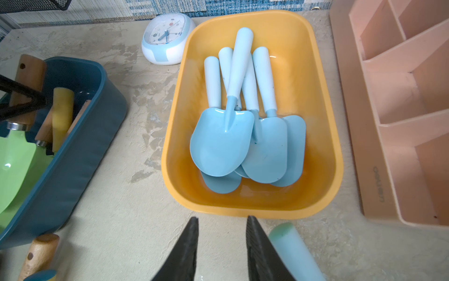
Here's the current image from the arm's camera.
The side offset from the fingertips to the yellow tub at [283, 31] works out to 8.6 cm to the right.
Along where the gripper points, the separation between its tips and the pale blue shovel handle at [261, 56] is 20.6 cm.
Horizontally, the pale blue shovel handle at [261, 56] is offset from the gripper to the right.
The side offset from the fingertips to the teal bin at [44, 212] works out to 20.7 cm to the left.
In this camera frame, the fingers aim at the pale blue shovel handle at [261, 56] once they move up.
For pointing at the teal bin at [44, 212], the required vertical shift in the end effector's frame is down.
